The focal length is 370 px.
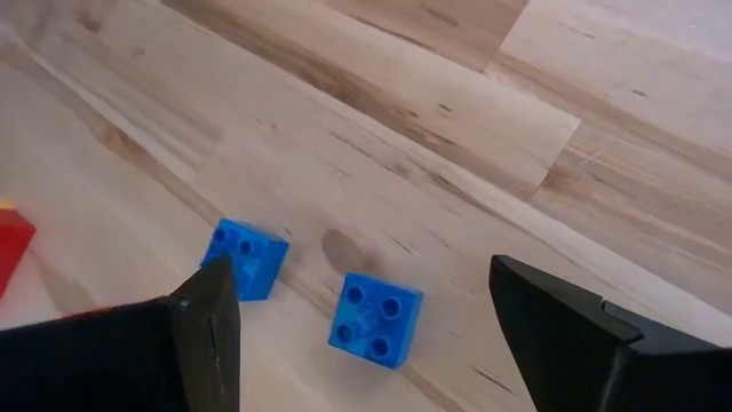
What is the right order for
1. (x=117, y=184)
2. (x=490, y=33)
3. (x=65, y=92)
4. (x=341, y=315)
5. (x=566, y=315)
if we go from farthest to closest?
(x=65, y=92), (x=117, y=184), (x=490, y=33), (x=341, y=315), (x=566, y=315)

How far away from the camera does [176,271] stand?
0.214 meters

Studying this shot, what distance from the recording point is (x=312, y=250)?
0.625 ft

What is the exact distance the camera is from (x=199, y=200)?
0.715ft

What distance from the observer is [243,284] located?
17.5cm

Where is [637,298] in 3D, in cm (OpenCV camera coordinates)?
(10.5, 3.6, 14.5)

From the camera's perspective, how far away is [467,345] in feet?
0.527

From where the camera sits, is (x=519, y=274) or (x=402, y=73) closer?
(x=519, y=274)

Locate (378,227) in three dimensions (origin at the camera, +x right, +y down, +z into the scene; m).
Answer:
(0.003, 0.010, 0.182)

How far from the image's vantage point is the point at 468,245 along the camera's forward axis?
0.168m

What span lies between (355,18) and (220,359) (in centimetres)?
19.1

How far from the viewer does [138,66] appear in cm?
25.4

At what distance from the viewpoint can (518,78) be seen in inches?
6.82

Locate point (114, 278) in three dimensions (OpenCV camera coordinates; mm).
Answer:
(-160, 44, 228)

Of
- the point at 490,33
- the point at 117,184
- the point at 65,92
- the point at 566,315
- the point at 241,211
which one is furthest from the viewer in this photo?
the point at 65,92

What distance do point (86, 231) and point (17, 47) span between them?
188 mm

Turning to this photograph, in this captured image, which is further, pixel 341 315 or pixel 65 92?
pixel 65 92

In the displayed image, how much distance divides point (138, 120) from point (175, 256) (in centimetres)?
10.0

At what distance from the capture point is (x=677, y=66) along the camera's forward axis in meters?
0.154

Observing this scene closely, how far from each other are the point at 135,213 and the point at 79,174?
0.063m

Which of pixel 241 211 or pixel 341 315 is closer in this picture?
pixel 341 315

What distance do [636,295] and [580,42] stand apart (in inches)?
4.44

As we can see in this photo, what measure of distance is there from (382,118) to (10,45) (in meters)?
0.337
